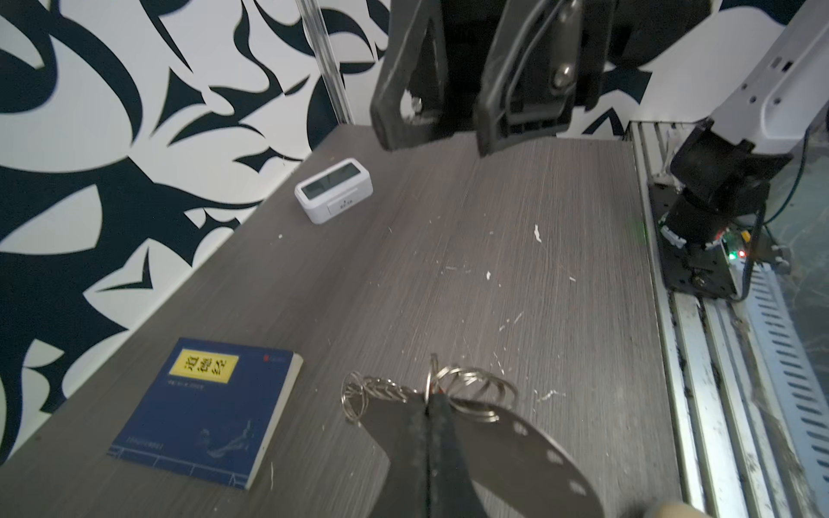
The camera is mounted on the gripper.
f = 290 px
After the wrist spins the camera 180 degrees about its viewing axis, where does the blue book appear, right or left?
Right
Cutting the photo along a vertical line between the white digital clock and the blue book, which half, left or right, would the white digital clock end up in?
Right
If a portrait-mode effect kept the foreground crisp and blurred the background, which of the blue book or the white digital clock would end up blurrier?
The white digital clock
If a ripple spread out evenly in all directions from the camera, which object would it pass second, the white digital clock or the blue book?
The white digital clock
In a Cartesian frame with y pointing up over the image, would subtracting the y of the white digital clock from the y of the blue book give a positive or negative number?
Negative
